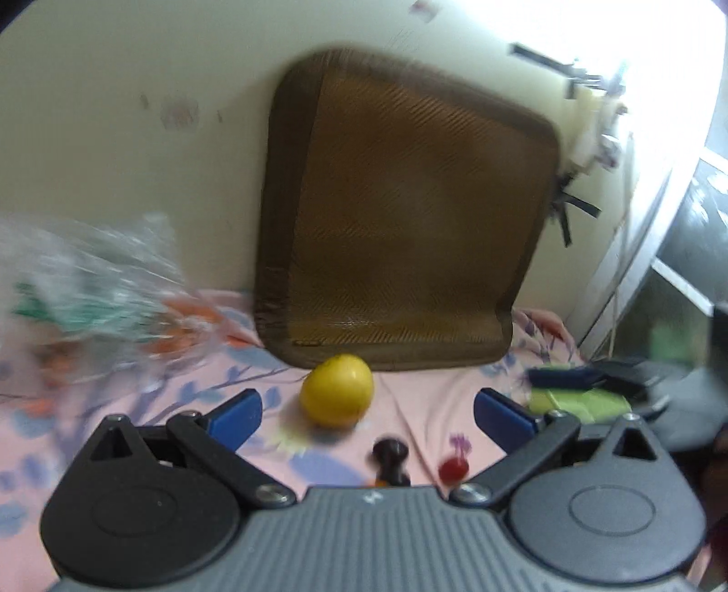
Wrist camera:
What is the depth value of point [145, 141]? approximately 9.0 inches
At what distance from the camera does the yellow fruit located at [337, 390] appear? approximately 10.7 inches
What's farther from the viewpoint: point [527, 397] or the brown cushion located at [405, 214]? point [527, 397]
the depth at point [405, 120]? approximately 11.6 inches
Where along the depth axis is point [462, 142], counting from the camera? approximately 12.9 inches
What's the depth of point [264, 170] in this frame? approximately 11.6 inches
